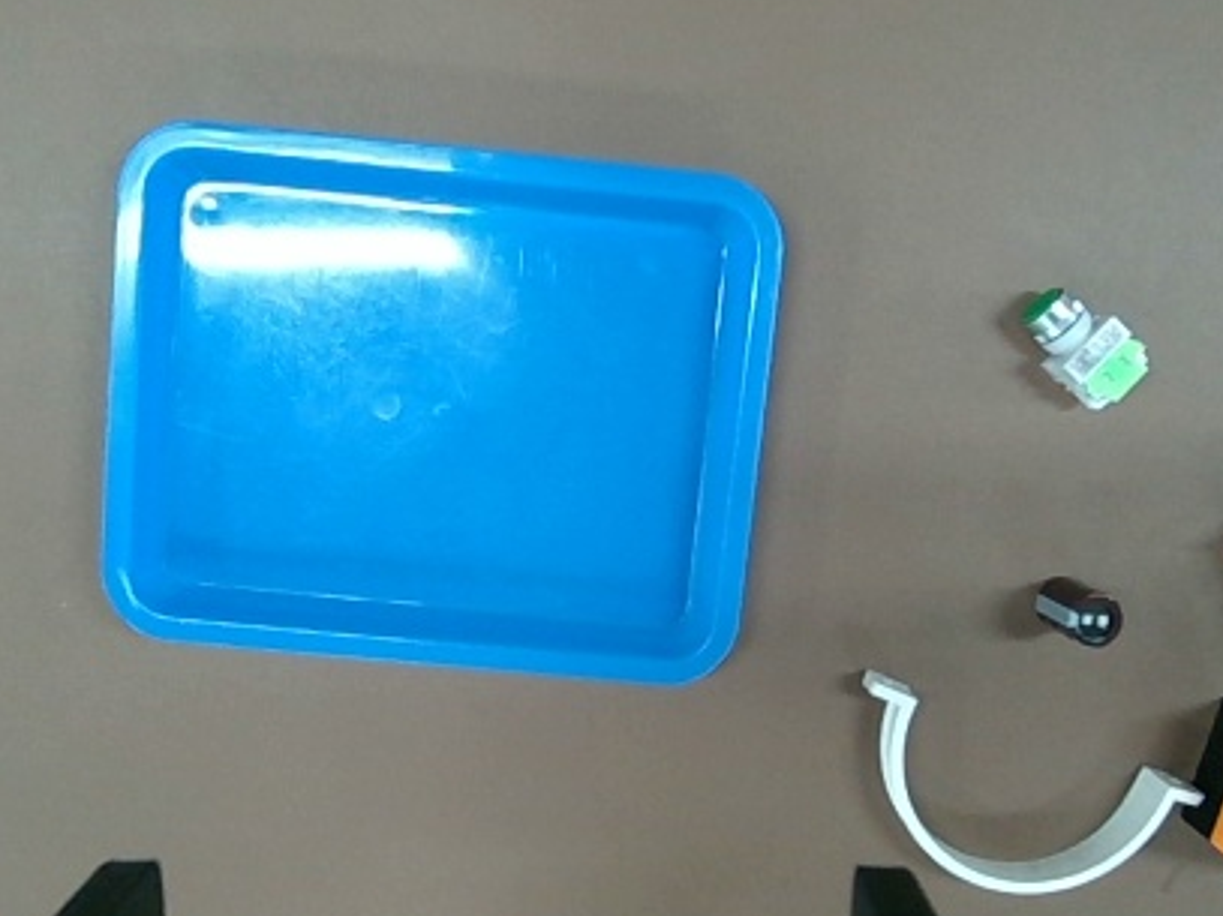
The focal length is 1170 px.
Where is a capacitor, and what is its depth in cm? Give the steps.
Pixel: (1080, 611)
Endpoints: (1039, 592), (1119, 632)
Size in pixels = √((1119 − 1039)² + (632 − 592)²) = 89 px
Physical size ≈ 4.6 cm
Depth = focal length × physical size / size in pixels = 1170 × 4.6 / 89 = 60.5 cm
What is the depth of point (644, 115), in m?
0.60
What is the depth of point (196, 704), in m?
0.64
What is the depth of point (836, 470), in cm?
63.1
